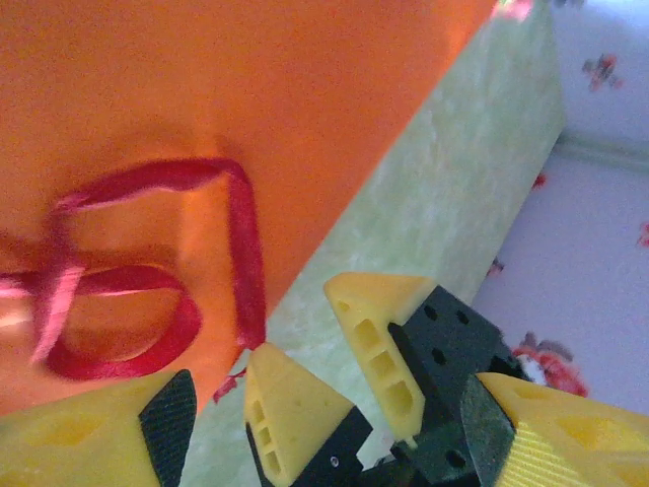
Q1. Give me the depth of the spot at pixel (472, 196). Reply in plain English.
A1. From where the picture was taken, the spot at pixel (472, 196) is about 49.5 centimetres away.

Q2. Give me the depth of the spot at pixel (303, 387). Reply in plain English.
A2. From where the picture was taken, the spot at pixel (303, 387) is about 20.4 centimetres away.

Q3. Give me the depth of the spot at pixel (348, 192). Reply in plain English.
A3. From where the picture was taken, the spot at pixel (348, 192) is about 27.1 centimetres away.

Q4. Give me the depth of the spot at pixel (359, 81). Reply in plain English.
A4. From where the picture was taken, the spot at pixel (359, 81) is about 23.4 centimetres away.

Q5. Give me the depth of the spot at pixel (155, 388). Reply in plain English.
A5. From where the picture was taken, the spot at pixel (155, 388) is about 8.1 centimetres away.

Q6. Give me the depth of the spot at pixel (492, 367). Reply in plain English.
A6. From where the picture was taken, the spot at pixel (492, 367) is about 15.3 centimetres away.

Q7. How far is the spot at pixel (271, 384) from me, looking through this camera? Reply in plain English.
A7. The camera sees the spot at pixel (271, 384) at a depth of 19.6 centimetres.

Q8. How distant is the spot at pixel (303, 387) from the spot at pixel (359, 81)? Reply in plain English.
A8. The estimated distance from the spot at pixel (303, 387) to the spot at pixel (359, 81) is 17.4 centimetres.

